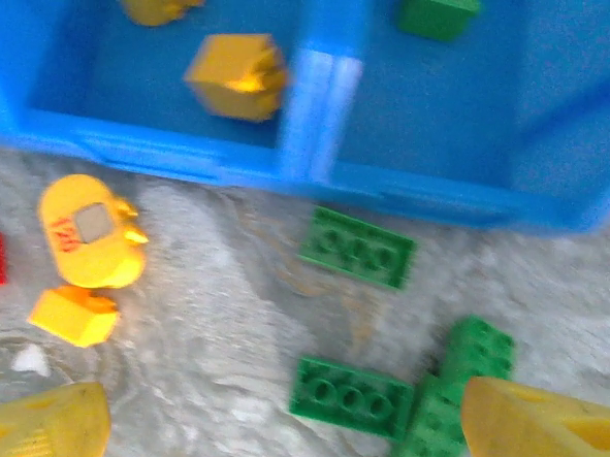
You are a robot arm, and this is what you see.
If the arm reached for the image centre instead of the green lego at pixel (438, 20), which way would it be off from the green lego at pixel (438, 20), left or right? left
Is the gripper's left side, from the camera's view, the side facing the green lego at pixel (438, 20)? no
